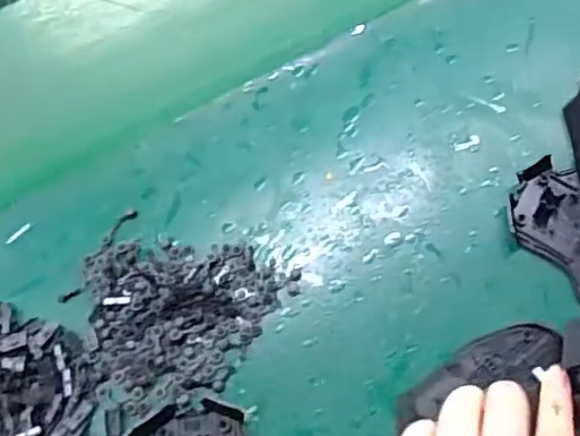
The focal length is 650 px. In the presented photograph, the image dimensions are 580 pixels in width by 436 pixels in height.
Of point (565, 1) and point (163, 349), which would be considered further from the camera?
point (565, 1)

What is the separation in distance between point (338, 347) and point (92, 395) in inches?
5.10

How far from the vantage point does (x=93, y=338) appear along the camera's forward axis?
373mm

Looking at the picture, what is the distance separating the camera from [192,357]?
14.33 inches

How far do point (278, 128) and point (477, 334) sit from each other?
0.567ft

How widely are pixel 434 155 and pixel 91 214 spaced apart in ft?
0.684

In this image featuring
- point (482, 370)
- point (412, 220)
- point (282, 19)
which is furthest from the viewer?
point (282, 19)

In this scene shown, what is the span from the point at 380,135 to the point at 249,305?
12.9 cm

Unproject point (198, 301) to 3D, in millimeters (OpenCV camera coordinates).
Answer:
(-48, 44, 372)

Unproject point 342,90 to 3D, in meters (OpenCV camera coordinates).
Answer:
(0.035, -0.083, 0.413)

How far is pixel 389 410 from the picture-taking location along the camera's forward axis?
0.347 metres

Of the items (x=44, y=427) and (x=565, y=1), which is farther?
(x=565, y=1)

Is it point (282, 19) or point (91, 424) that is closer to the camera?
point (91, 424)

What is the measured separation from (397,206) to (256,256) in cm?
8.7

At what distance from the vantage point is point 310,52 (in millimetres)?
422

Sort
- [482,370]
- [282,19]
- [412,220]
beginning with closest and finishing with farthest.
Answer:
[482,370]
[412,220]
[282,19]

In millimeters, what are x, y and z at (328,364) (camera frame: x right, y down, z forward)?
(23, 78, 361)

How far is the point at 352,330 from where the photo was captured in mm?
364

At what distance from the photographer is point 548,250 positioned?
1.190ft

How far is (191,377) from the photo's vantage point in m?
0.361

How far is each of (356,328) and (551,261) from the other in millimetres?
118

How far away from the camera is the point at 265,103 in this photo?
1.375 ft

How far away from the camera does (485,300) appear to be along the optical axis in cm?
36.1
